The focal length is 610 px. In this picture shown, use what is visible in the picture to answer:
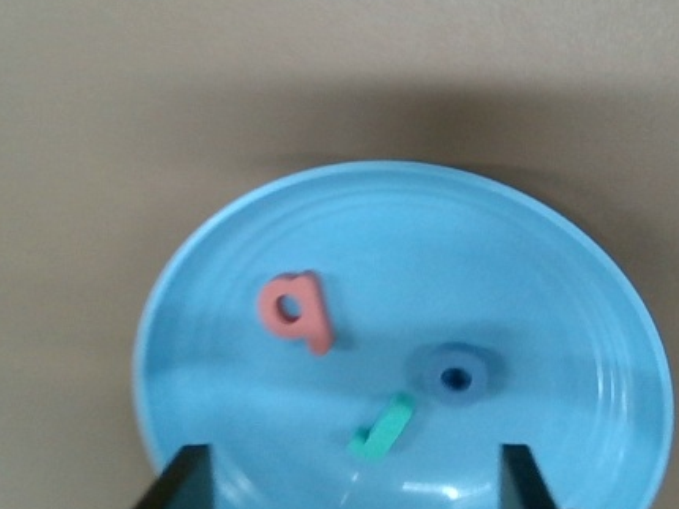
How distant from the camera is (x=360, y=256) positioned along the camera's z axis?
0.229m

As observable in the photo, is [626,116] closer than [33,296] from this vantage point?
Yes

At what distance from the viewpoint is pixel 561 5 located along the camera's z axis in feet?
0.617

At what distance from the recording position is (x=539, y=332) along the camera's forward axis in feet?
0.734

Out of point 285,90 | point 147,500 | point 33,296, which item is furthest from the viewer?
point 33,296

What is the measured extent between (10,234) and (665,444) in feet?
0.867

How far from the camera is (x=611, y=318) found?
0.207 m

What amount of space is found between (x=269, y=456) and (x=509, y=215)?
0.147 metres

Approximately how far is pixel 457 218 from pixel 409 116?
4.0 centimetres

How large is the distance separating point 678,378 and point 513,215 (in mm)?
96

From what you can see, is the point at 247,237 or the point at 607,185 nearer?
the point at 607,185

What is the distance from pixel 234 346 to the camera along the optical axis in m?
0.251

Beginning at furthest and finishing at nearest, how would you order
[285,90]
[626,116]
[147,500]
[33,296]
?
1. [33,296]
2. [285,90]
3. [626,116]
4. [147,500]

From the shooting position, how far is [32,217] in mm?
255

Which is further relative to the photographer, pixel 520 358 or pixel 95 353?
pixel 95 353

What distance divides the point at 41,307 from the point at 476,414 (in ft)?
0.611

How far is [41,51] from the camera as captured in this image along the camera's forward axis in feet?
0.751

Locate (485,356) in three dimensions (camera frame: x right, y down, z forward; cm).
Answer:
(5.7, 3.9, 23.3)

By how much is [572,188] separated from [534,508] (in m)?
0.122

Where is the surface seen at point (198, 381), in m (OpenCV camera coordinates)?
(-0.056, 0.051, 0.253)

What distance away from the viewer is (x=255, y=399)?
259 mm

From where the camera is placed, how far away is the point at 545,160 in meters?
0.206

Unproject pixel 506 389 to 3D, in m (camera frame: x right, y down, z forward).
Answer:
(0.065, 0.053, 0.235)
